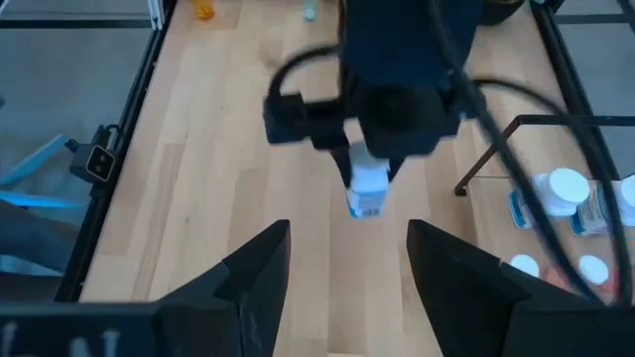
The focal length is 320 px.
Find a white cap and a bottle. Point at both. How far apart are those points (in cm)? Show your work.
White cap: at (593, 269), depth ~ 31.2 cm
Bottle: at (369, 168), depth ~ 29.7 cm
Gap in the image plane ~ 24.3 cm
Depth gap = 31.2 - 29.7 = 1.5 cm
Distance = sqrt(gap in the image plane**2 + depth gap**2) = sqrt(24.3**2 + 1.5**2) = 24.3 cm
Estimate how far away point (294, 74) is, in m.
0.575
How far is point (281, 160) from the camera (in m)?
0.501
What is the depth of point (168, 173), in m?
0.499
